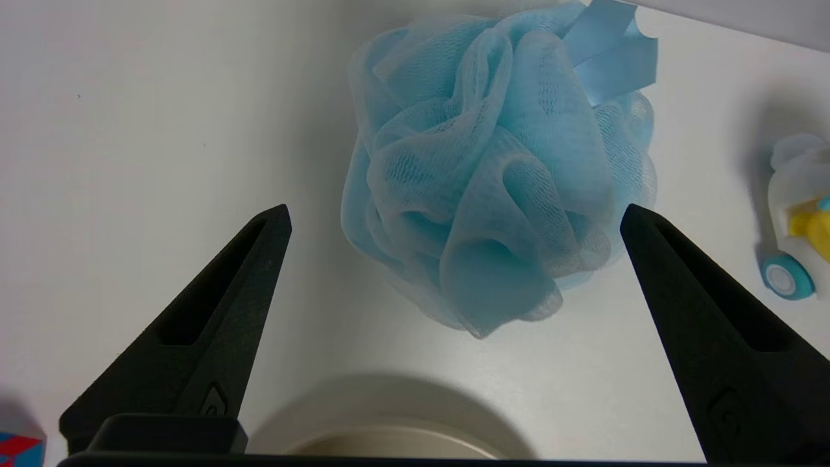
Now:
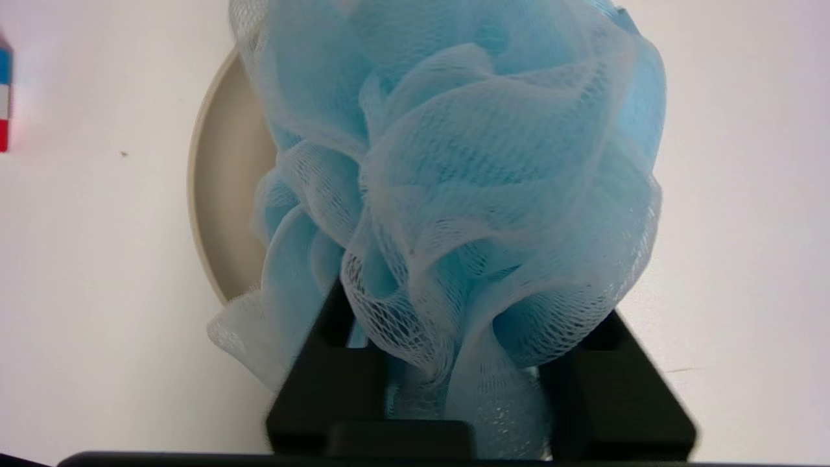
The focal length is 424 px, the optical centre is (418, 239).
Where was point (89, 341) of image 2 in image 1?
out of view
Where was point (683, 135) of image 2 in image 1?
out of view
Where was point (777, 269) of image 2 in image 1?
out of view
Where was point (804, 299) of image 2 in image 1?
out of view
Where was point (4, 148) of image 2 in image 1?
out of view
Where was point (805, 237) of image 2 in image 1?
out of view
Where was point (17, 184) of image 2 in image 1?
out of view
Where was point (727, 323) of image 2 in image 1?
out of view
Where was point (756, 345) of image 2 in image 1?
out of view
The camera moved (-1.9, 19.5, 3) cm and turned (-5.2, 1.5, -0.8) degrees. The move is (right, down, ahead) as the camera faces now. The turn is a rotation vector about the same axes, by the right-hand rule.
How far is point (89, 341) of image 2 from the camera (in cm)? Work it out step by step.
Same point in image 1: out of view, so can't triangulate
Estimated depth ~ 24.6 cm
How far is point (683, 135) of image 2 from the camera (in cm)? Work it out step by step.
Same point in image 1: out of view, so can't triangulate
Estimated depth ~ 24.0 cm
